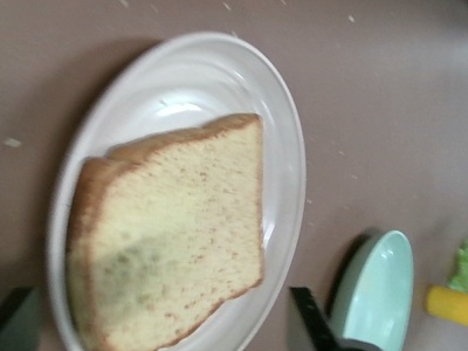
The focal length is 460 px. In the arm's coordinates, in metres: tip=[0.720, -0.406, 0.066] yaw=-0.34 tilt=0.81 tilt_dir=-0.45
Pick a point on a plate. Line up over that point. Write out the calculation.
Plate: at (197, 78)
Where the gripper would land: (81, 256)
Gap right in the picture: about 0.088 m
Gap up in the picture: about 0.072 m
Picture right, in the arm's axes = (cos(yaw), sin(yaw)) = (cos(-0.34), sin(-0.34)) = (0.943, -0.333)
Picture up, in the arm's axes = (-sin(yaw), cos(yaw)) = (0.333, 0.943)
Move = gap right * picture right + gap up * picture up = 0.088 * (0.943, -0.333) + 0.072 * (0.333, 0.943) = (0.107, 0.039) m
Goal = tip + move = (0.720, -0.406) + (0.107, 0.039) = (0.827, -0.367) m
Length of the move = sqrt(0.107^2 + 0.039^2) = 0.114 m
Already lined up (within 0.02 m)? 0.114 >= 0.02, so no
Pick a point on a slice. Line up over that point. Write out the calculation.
Slice: at (163, 246)
Where the gripper would land: (81, 256)
Gap right in the picture: about 0.053 m
Gap up in the picture: about -0.015 m, after correcting for the viewing angle (in raw pixels, the point is above the landing spot)
Picture right, in the arm's axes = (cos(yaw), sin(yaw)) = (cos(-0.34), sin(-0.34)) = (0.943, -0.333)
Picture up, in the arm's axes = (-sin(yaw), cos(yaw)) = (0.333, 0.943)
Move = gap right * picture right + gap up * picture up = 0.053 * (0.943, -0.333) + (-0.015) * (0.333, 0.943) = (0.045, -0.032) m
Goal = tip + move = (0.720, -0.406) + (0.045, -0.032) = (0.765, -0.438) m
Length of the move = sqrt(0.045^2 + (-0.032)^2) = 0.055 m
Already lined up (within 0.02 m)? 0.055 >= 0.02, so no
